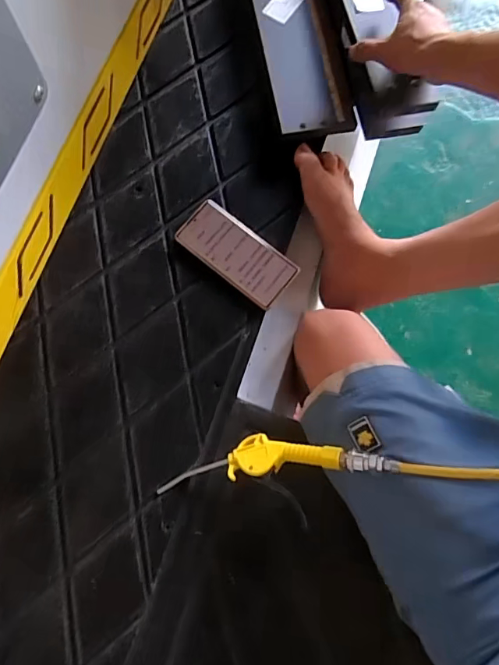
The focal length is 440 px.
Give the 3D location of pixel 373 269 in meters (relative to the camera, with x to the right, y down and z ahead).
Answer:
(0.153, -0.086, 0.573)

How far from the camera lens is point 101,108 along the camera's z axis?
0.355 metres

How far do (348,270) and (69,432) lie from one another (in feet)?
1.354

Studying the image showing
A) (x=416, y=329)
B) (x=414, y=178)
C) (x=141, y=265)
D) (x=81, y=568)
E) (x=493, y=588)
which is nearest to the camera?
(x=493, y=588)

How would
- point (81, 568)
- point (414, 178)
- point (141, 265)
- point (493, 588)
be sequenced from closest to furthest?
point (493, 588) → point (81, 568) → point (141, 265) → point (414, 178)

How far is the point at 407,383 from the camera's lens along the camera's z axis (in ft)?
1.668

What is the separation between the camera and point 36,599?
518mm

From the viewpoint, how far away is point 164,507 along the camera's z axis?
539mm

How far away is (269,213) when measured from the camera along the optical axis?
61.4 centimetres

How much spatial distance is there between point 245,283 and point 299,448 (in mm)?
221

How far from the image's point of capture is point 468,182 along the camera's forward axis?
1.569 metres

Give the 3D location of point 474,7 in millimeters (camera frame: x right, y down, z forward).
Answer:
(835, -1243, 1674)

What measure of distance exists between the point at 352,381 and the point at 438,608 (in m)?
0.218

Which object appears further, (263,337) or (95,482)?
(263,337)

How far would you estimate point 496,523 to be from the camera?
42.5cm

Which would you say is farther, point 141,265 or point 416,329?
point 416,329

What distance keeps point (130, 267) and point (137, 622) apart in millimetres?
426

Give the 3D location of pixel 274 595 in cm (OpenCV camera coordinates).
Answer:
(2.4, 29.6, 53.0)

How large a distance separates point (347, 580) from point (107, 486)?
0.979ft

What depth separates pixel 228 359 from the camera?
0.579 meters

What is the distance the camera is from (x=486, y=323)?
1450mm

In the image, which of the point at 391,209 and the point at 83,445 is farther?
the point at 391,209

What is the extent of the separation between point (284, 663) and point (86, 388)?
0.384 meters
